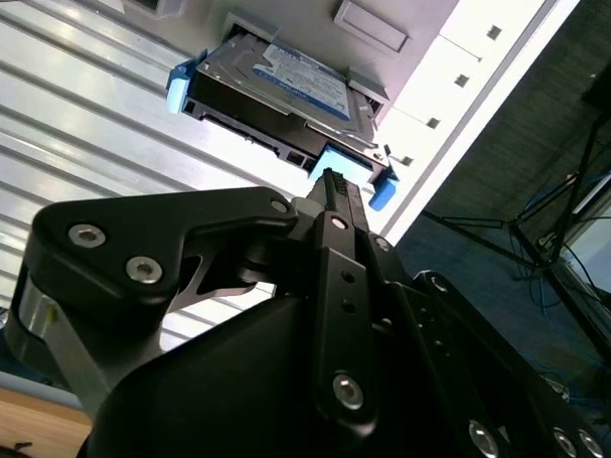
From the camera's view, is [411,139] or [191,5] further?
[411,139]

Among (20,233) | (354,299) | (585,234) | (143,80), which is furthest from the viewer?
(585,234)

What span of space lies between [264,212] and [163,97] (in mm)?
274

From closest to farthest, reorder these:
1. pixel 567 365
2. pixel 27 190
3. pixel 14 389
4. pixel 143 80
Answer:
1. pixel 143 80
2. pixel 27 190
3. pixel 14 389
4. pixel 567 365

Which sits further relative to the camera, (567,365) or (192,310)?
(567,365)

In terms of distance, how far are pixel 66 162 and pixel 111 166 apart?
42 millimetres

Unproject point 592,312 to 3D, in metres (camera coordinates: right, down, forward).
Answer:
(0.730, 0.213, 1.004)

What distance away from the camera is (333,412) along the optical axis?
2.38 inches

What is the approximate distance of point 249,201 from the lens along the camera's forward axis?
0.109m

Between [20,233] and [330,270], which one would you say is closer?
[330,270]

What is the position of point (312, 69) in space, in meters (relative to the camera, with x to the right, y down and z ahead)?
(0.005, -0.108, 0.268)

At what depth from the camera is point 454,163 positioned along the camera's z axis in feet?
1.169

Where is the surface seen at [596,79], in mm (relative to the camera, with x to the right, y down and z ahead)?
(805, -415, 1079)

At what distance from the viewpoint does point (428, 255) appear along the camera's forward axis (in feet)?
4.616

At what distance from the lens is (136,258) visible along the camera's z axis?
0.246 feet

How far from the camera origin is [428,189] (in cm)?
37.1

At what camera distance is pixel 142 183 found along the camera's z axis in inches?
14.92

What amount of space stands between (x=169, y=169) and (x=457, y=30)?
270 millimetres

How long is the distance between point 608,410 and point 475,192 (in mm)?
1264

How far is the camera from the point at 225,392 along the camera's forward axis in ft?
0.205

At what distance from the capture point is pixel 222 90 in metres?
0.176

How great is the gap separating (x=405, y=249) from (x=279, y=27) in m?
1.184

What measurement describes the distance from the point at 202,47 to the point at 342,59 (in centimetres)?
11.0
